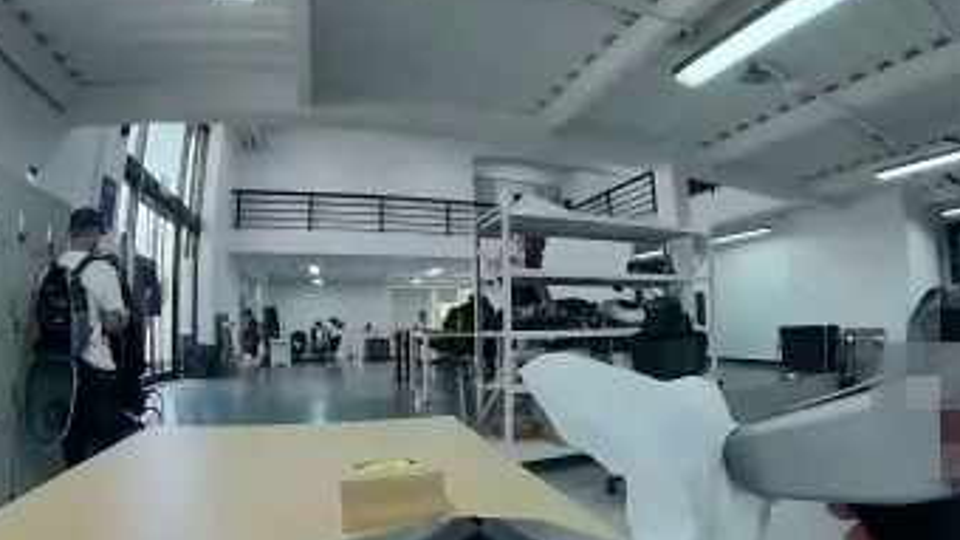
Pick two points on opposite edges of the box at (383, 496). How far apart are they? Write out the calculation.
Physical size ≈ 15.8 cm
Edge pixels: (342, 505), (445, 483)
Apparent size = √((445 - 342)² + (505 - 483)²) = 105 px
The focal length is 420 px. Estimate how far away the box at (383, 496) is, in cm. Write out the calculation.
Depth = focal length × physical size / apparent size = 420 × 15.8 / 105 = 63.2 cm
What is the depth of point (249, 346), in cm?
492.9
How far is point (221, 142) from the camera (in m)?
4.302
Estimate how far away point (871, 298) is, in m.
4.389
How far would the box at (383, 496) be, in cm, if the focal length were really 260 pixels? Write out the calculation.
Depth = focal length × physical size / apparent size = 260 × 15.8 / 105 = 39.1 cm
